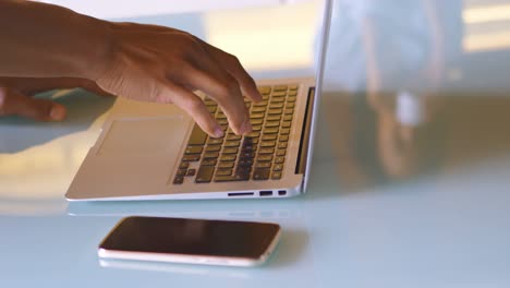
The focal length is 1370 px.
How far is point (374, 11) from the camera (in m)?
1.73
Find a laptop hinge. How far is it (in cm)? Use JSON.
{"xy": [305, 134], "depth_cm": 136.4}
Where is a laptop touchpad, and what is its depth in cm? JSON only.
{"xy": [144, 135], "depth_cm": 142.9}
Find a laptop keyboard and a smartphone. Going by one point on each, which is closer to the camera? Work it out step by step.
Laptop keyboard: pixel (245, 147), depth ≈ 134.5 cm
Smartphone: pixel (190, 240), depth ≈ 120.8 cm
Compare the depths: 120.8 < 134.5
Closer to the camera: smartphone
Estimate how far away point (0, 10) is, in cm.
125.9
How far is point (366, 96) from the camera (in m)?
1.48
